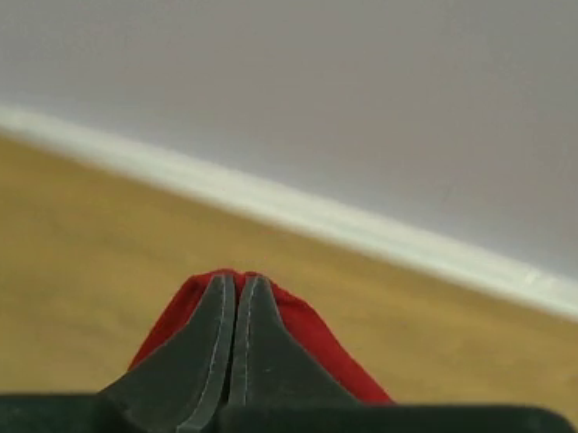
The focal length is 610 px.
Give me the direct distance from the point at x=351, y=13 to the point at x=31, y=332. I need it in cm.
35.5
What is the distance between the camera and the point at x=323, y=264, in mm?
571
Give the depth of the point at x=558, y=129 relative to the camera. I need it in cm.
45.8
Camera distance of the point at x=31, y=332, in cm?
49.1
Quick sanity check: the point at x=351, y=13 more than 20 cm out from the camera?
yes
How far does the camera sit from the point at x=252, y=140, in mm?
554
